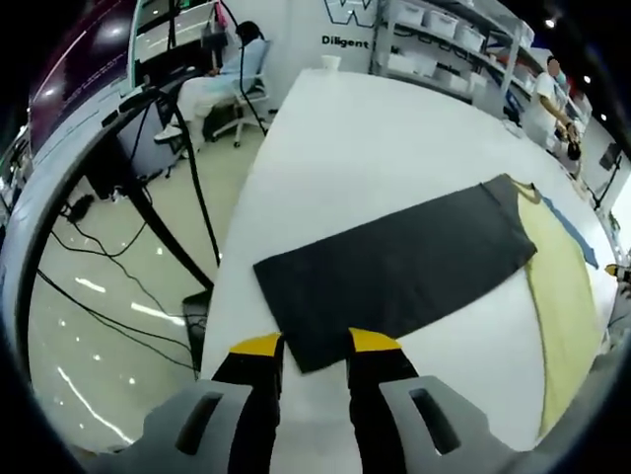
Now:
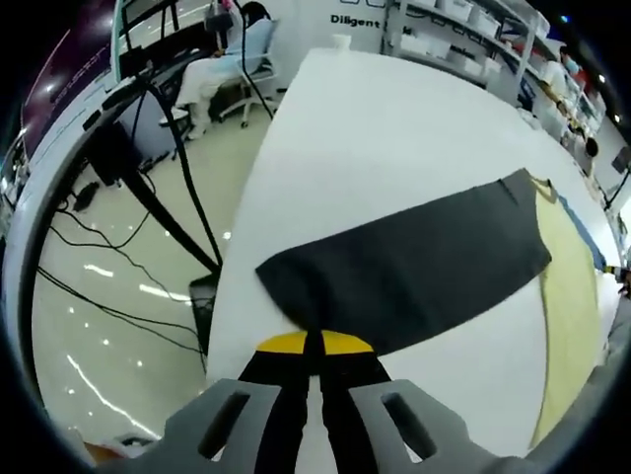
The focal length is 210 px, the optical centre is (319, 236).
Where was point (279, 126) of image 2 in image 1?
[274, 138]
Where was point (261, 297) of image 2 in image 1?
[257, 294]
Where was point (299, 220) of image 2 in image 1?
[292, 225]
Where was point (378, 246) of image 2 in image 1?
[365, 247]
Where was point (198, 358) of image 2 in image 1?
[191, 375]
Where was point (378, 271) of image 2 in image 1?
[366, 269]
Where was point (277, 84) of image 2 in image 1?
[269, 105]
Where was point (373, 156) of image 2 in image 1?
[360, 168]
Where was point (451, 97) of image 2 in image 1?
[436, 112]
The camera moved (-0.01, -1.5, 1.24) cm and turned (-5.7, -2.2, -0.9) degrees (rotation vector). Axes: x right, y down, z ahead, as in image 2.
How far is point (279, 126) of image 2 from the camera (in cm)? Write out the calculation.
Same point in image 1: (274, 138)
Lens distortion: too large to triangulate
Depth ≈ 24.5 cm
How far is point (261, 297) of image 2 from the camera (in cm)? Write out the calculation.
Same point in image 1: (257, 294)
Lens distortion: small
Without the rotation = (257, 294) rotated by (5.7, 2.2, 0.9) degrees = (266, 271)
Parallax in y = 271 - 297 = -26 px
Pixels from centre = 271 - 236 = 35 px
Depth = (focal length · move down - pixels from centre · move ahead) / parallax = (210 · (-1.5) - 35 · 1.24) / (-26) = (-315 - 43.4) / (-26) = -358.4 / (-26) = 13.8 cm
